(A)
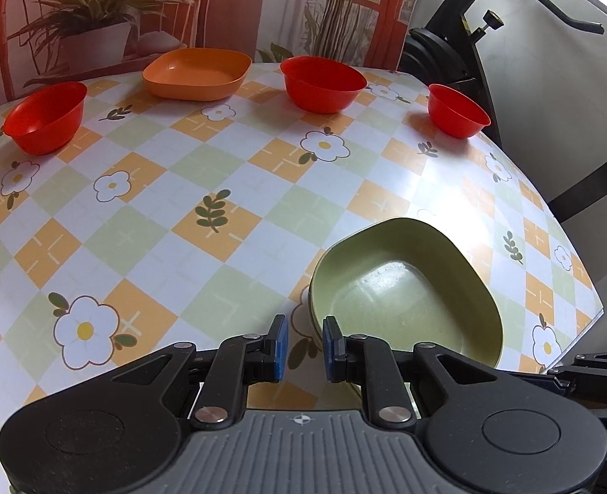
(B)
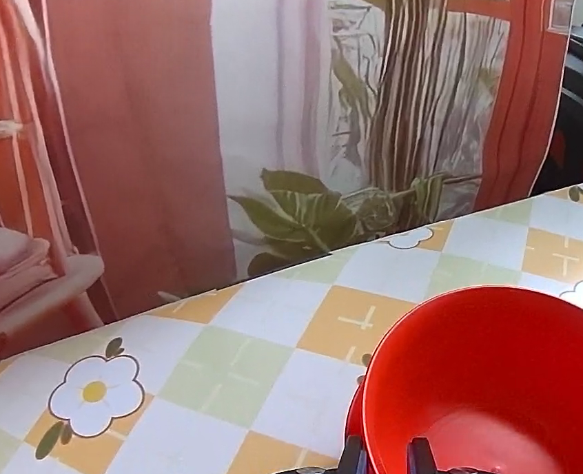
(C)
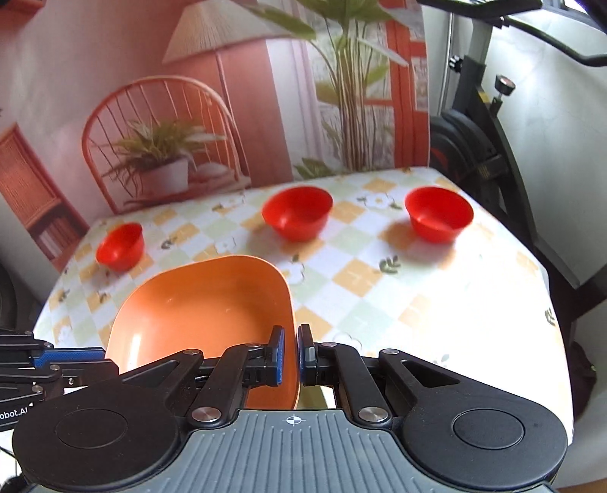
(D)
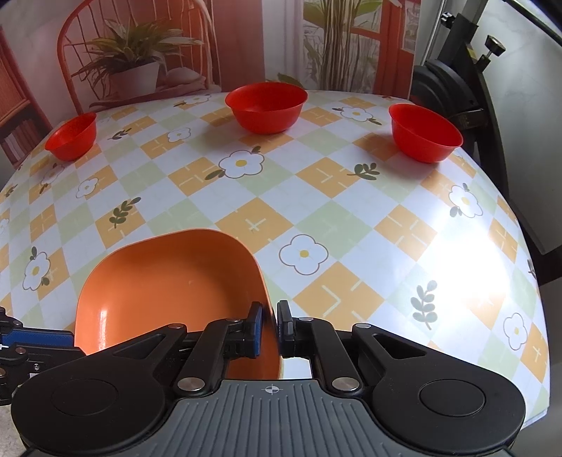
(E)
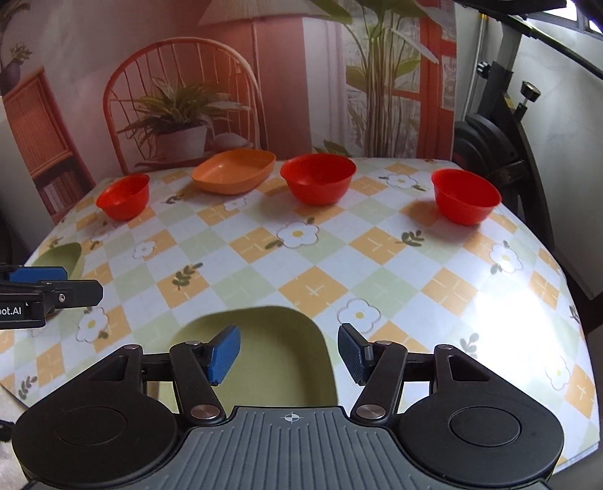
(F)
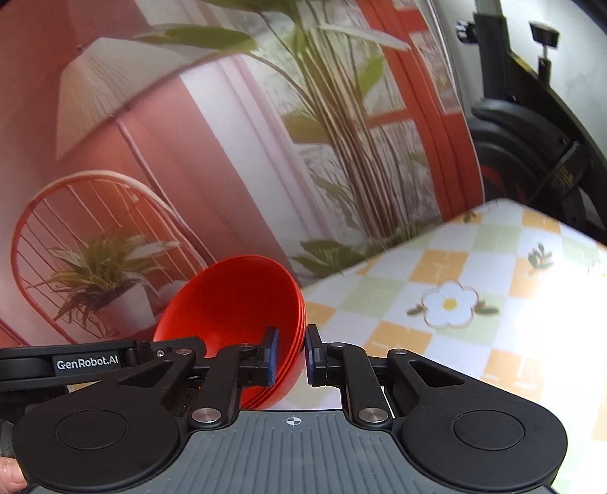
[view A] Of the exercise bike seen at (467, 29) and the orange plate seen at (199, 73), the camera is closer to the orange plate.
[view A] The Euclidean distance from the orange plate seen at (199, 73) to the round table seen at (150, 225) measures 0.298 m.
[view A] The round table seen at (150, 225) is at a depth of 0.240 m.
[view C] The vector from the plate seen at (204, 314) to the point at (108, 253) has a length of 0.458 m.
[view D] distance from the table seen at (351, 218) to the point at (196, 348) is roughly 0.227 m
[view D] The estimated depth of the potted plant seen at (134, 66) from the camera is 0.484 m.
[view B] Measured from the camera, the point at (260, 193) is 0.442 m away.
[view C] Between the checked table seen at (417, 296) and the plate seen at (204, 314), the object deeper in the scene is the checked table.
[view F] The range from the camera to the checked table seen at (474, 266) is 0.250 m.
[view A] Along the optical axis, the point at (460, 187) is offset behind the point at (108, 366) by 0.197 m.
